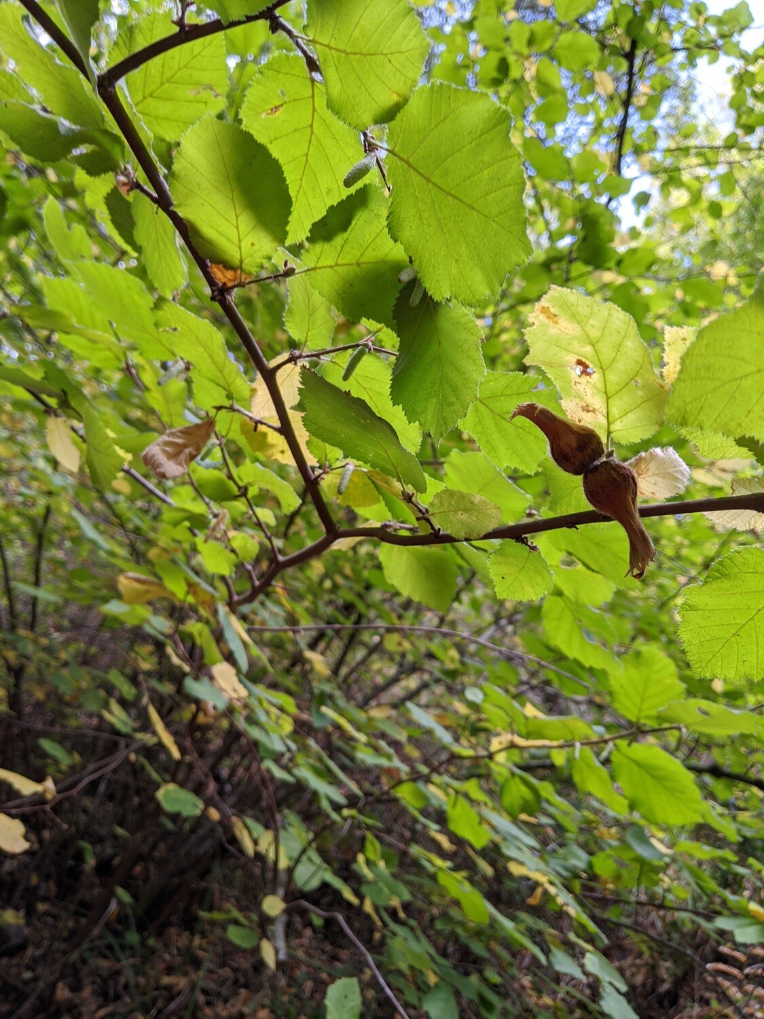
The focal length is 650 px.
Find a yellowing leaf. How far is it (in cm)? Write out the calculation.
Pixel: (597, 364)
Edges: (546, 295), (650, 433)
Apparent size = sqrt((650 - 546)^2 + (433 - 295)^2) = 173 px
Actual size ≈ 5.3 cm
Distance from the camera = focal length * actual size / apparent size = 650 * 5.3 / 173 = 19.9 cm
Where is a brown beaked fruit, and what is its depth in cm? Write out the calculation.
Pixel: (621, 507)
Edges: (600, 460), (646, 568)
Apparent size = sqrt((646 - 600)^2 + (568 - 460)^2) = 117 px
Actual size ≈ 3.3 cm
Distance from the camera = focal length * actual size / apparent size = 650 * 3.3 / 117 = 18.3 cm
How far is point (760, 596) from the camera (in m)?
0.192
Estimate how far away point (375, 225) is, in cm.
21.0
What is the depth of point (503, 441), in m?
0.261
